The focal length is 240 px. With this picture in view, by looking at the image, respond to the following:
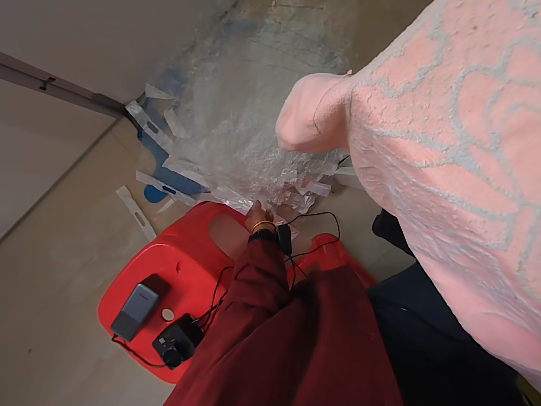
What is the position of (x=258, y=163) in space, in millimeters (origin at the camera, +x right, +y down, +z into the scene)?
(-37, -122, 741)

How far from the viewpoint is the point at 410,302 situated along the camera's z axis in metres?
0.38

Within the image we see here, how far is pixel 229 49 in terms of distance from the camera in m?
0.78

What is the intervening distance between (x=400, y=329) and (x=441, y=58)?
366 millimetres

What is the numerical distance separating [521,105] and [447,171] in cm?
6.3

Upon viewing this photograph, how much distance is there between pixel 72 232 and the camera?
3.356ft

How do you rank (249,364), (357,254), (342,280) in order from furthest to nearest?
(357,254) → (342,280) → (249,364)

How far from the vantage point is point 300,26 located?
74.1 centimetres

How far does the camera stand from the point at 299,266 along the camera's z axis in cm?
80.8

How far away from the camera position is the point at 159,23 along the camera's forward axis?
748mm

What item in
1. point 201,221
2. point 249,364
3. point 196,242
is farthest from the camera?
point 201,221

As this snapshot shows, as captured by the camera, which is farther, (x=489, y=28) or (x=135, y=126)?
(x=135, y=126)

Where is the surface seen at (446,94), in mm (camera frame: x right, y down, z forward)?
(124, -77, 168)

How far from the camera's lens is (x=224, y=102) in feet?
2.51

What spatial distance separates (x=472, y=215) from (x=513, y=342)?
255 mm

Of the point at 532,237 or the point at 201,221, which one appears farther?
the point at 201,221

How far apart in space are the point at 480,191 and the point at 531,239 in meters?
0.05

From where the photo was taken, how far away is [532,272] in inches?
6.89

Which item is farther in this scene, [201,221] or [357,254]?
[357,254]

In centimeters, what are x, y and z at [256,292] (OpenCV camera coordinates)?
(-2.3, 14.7, 39.0)

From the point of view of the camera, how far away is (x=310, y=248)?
2.859ft

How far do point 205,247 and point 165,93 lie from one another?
0.61m

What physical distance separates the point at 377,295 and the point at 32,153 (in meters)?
1.43
